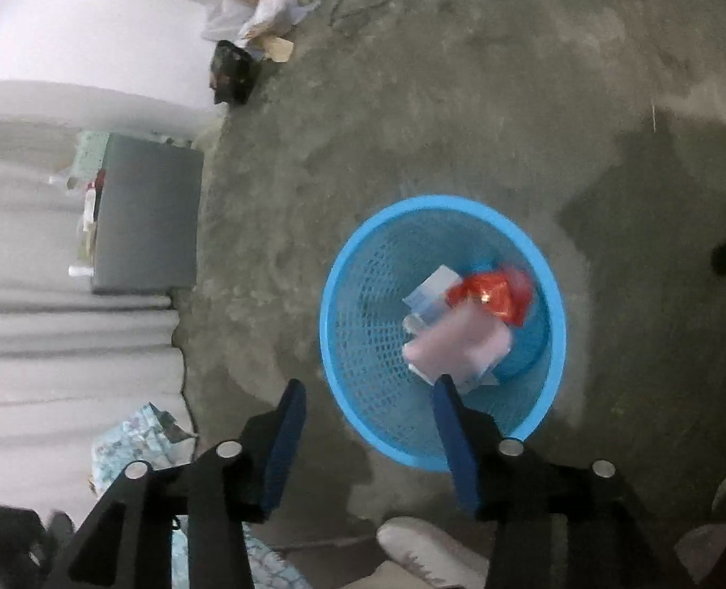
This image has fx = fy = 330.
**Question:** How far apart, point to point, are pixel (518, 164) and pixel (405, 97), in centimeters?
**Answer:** 26.5 centimeters

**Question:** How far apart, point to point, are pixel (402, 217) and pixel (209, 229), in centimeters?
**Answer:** 94.7 centimeters

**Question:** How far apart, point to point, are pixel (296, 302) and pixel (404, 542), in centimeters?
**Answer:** 54.3 centimeters

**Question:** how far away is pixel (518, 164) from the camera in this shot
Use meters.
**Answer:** 0.415 meters

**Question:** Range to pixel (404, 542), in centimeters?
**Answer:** 45.1 centimeters

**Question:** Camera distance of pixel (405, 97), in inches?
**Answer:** 21.2 inches

